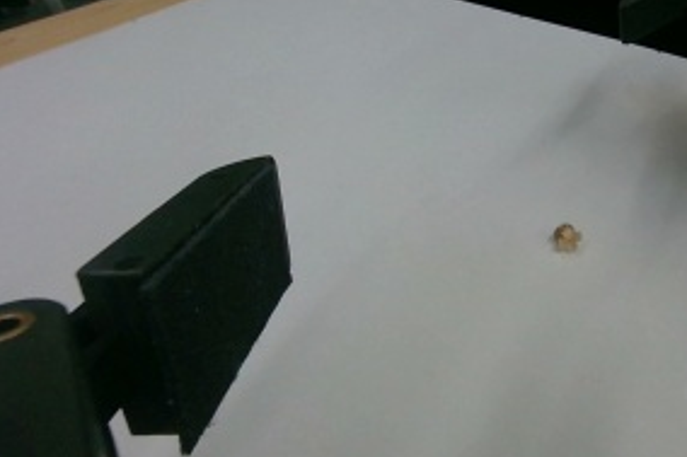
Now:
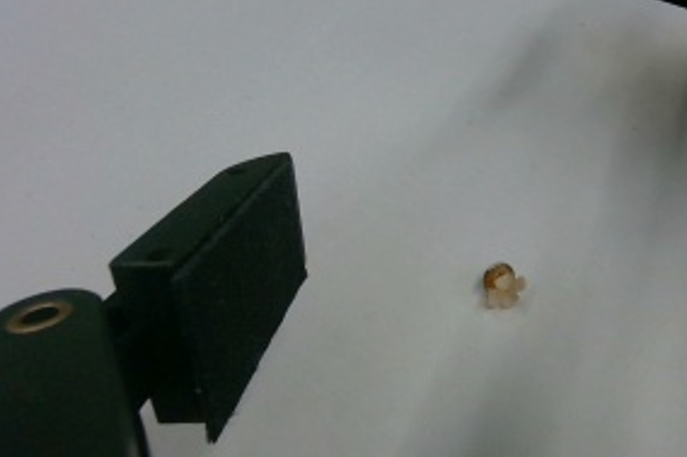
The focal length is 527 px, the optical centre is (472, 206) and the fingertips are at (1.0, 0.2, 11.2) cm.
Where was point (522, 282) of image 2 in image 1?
[579, 236]
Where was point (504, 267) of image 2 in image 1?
[567, 226]
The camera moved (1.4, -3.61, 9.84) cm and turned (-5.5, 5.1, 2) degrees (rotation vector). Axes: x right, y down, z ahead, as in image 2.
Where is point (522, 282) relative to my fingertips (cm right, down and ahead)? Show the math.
In image 1: (579, 236)
Lens distortion: small
Corrected for the turn = (579, 236) rotated by (5.5, -5.1, -2) degrees = (531, 182)
Shift in y = 182 - 282 = -100 px
Pixels from centre = 182 - 206 = -24 px
Depth = (focal length * move down - pixels from centre * move ahead) / shift = (527 * (-3.61) - (-24) * 9.84) / (-100) = (-1902.47 - (-236.16)) / (-100) = -1666.31 / (-100) = 16.7 cm
Right of the camera = (x - centre x) * depth / focal length = (522 - 472) * 16.7 / 527 = 1.6 cm
Down from the camera = (y - centre y) * depth / focal length = (282 - 206) * 16.7 / 527 = 2.4 cm
From the fingertips = (right, down, depth) - fingertips = (1.6, 2.4, 16.7) - (1.0, 0.2, 11.2) = (0.6, 2.2, 5.5) cm
Between the fingers? no
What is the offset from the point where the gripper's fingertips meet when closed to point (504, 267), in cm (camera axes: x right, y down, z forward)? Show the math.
In image 1: (567, 226)
Lens distortion: small
Corrected for the turn = (567, 226) rotated by (5.5, -5.1, -2) degrees = (519, 173)
Shift in y = 173 - 267 = -94 px
Pixels from centre = 173 - 206 = -33 px
Depth = (focal length * move down - pixels from centre * move ahead) / shift = (527 * (-3.61) - (-33) * 9.84) / (-94) = (-1902.47 - (-324.72)) / (-94) = -1577.75 / (-94) = 16.8 cm
Right of the camera = (x - centre x) * depth / focal length = (504 - 472) * 16.8 / 527 = 1.0 cm
Down from the camera = (y - centre y) * depth / focal length = (267 - 206) * 16.8 / 527 = 1.9 cm
From the fingertips = (right, down, depth) - fingertips = (1.0, 1.9, 16.8) - (1.0, 0.2, 11.2) = (0.0, 1.7, 5.6) cm
Between the fingers? no
